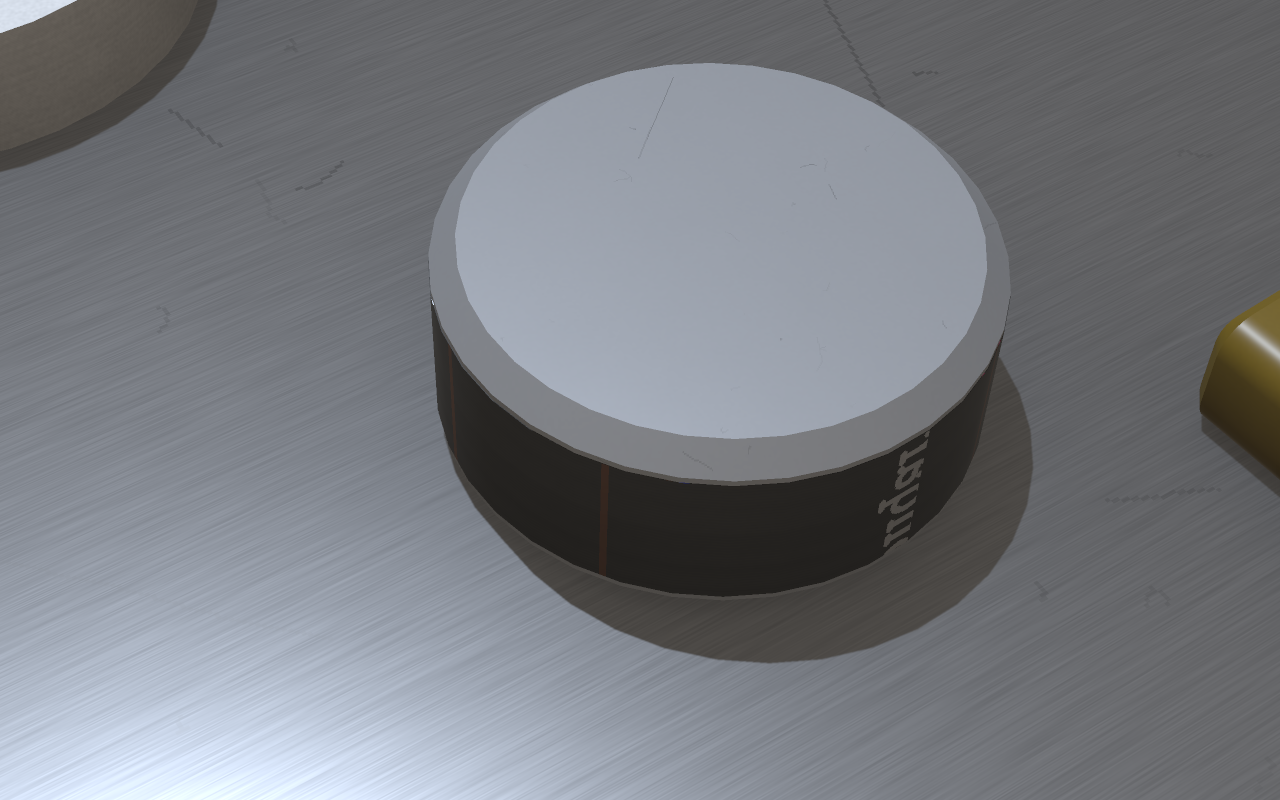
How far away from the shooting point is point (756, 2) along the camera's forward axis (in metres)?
0.400

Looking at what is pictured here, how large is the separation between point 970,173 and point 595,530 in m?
0.112

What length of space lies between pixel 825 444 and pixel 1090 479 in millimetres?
60

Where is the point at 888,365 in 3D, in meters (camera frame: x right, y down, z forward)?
(0.034, -0.005, 0.293)

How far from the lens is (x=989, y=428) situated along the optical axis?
333 millimetres

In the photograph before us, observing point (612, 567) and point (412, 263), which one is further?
point (412, 263)

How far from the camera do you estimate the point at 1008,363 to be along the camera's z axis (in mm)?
342

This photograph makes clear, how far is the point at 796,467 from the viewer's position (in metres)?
0.285

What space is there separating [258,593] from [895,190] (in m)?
0.110

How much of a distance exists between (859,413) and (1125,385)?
0.232 ft

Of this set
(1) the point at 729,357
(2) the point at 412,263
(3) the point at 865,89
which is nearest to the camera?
(1) the point at 729,357

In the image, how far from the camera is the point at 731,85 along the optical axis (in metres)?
0.331

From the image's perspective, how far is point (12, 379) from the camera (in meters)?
0.334

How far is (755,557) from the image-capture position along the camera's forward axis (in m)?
0.298

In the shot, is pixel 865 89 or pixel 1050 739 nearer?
pixel 1050 739

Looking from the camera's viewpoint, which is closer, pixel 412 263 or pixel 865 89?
pixel 412 263

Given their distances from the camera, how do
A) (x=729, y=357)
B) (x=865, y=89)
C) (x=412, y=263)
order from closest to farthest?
1. (x=729, y=357)
2. (x=412, y=263)
3. (x=865, y=89)

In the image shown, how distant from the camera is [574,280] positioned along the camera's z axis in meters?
0.302

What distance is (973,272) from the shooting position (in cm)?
30.6

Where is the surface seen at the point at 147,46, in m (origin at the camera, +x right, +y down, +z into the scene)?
(-0.087, -0.063, 0.379)

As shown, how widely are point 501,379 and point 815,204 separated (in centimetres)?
5.6

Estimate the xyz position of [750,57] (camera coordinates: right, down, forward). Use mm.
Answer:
(20, -63, 390)
